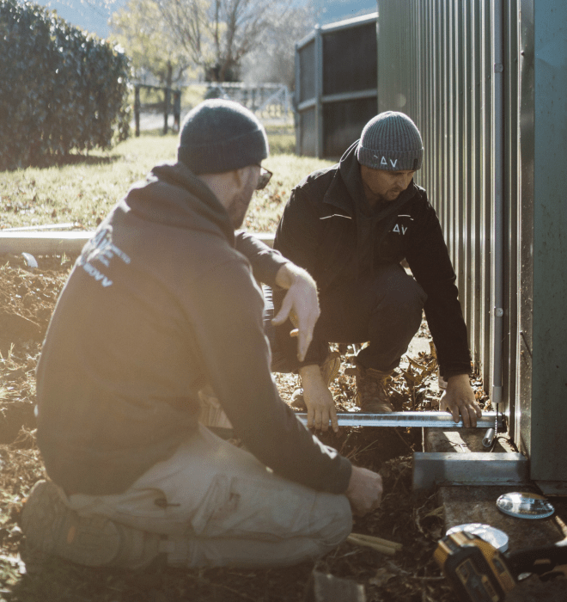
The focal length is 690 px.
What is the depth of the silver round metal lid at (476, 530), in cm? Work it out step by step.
Edge pixels: (449, 528), (507, 547)
Physical span ≈ 22.2 cm
Apparent span = √((507 - 449)² + (547 - 528)²) = 61 px
Distance from the camera = focal length × physical span / apparent span = 690 × 22.2 / 61 = 251.1 cm
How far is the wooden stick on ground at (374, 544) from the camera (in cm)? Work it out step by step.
Edge pixels: (348, 536), (399, 550)
Physical span ≈ 19.9 cm
Apparent span = √((399 - 348)² + (550 - 536)²) = 53 px
Distance from the camera = focal length × physical span / apparent span = 690 × 19.9 / 53 = 259.1 cm
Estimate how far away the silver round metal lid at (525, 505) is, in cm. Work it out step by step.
Edge pixels: (496, 503), (554, 508)
Physical span ≈ 22.9 cm
Apparent span = √((554 - 496)² + (508 - 503)²) = 58 px
Distance from the camera = focal length × physical span / apparent span = 690 × 22.9 / 58 = 272.4 cm
